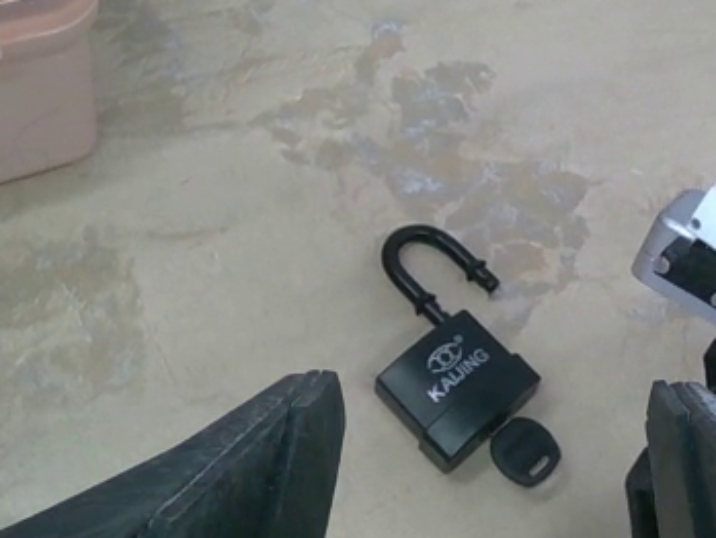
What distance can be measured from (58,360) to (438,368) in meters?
0.16

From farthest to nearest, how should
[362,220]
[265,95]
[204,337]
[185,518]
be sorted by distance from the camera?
[265,95] → [362,220] → [204,337] → [185,518]

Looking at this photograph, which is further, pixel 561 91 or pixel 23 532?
pixel 561 91

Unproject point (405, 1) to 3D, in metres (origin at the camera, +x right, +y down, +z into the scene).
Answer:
(0.028, -0.153, 0.505)

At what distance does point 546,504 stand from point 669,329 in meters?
0.11

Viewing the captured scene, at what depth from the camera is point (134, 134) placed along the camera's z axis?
1.473 ft

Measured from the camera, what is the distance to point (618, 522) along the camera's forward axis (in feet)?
1.23

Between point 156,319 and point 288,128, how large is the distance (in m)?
0.12

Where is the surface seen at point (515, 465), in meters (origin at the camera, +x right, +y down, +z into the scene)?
(0.066, 0.082, 0.364)

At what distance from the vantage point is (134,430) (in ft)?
1.26

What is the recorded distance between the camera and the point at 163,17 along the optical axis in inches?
19.08

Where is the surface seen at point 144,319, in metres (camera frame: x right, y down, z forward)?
(-0.089, 0.021, 0.406)

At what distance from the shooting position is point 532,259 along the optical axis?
1.418ft

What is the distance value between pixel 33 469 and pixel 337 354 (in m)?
0.12

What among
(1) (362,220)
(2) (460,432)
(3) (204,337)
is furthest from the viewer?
(1) (362,220)

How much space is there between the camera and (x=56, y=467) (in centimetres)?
37.4

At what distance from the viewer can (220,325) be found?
40.6 cm

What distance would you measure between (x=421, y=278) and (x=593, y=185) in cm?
11.0

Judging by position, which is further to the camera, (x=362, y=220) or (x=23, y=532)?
(x=362, y=220)

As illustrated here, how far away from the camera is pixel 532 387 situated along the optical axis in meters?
0.38

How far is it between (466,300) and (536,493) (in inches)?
3.77

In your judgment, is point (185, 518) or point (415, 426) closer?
point (185, 518)

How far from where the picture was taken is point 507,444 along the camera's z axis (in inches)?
14.46
